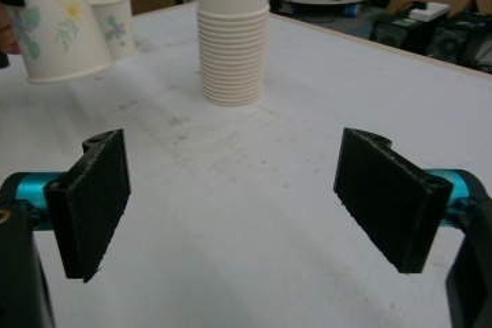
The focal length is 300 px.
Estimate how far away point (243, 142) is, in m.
0.281
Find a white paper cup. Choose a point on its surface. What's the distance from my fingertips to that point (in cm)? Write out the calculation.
Where the fingertips would meet: pixel (232, 180), depth ~ 11.2 cm
White paper cup: pixel (56, 30), depth ~ 21.2 cm
Forward = object depth - fingertip depth = 21.2 - 11.2 = 10.0 cm
Right of the fingertips ~ -11.8 cm
Down from the fingertips ~ -10.2 cm
Straight-line distance = sqrt(forward**2 + right**2 + down**2) = sqrt(10.0**2 + (-11.8)**2 + (-10.2)**2) = 18.5 cm
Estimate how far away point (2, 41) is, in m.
0.277
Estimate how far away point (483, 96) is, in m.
0.322
